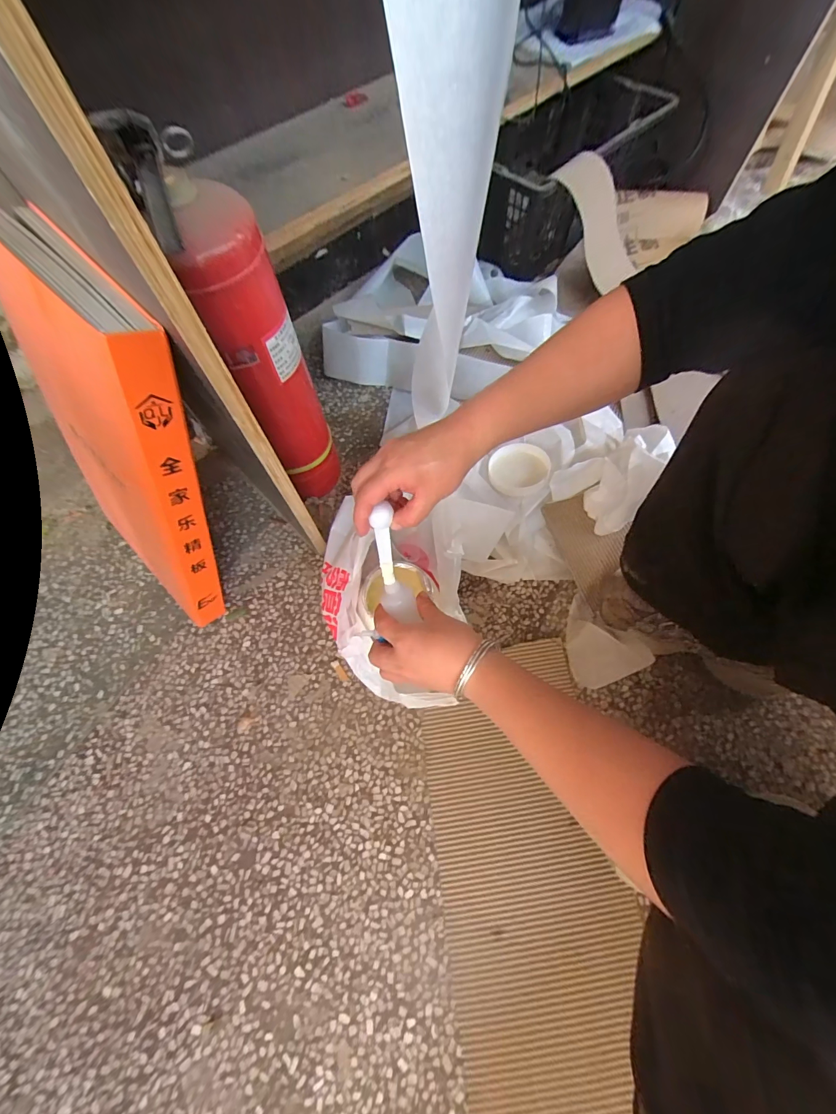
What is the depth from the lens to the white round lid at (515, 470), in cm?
61.2
